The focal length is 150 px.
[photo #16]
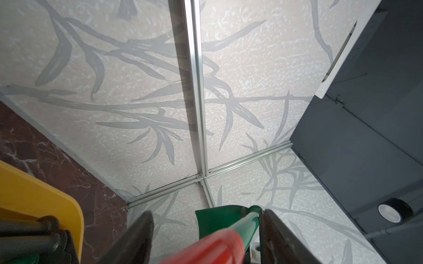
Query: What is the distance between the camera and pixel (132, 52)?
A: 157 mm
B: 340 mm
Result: B: 340 mm
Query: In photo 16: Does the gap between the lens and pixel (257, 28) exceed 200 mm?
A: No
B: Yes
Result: B: Yes
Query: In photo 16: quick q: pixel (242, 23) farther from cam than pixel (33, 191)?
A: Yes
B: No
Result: A: Yes
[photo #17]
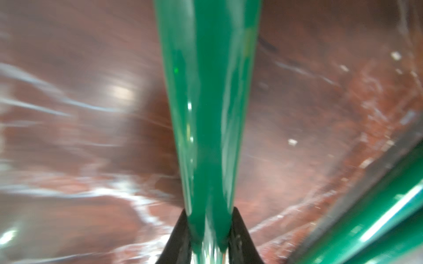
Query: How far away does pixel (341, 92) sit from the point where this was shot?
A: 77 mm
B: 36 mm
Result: A: 77 mm
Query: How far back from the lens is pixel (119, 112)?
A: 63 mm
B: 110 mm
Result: A: 63 mm
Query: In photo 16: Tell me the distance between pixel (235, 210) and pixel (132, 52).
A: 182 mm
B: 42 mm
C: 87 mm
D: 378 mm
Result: D: 378 mm
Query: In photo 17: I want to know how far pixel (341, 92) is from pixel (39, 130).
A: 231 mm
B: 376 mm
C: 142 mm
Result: C: 142 mm
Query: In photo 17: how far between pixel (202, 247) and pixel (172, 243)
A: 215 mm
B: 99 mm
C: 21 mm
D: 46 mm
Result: C: 21 mm
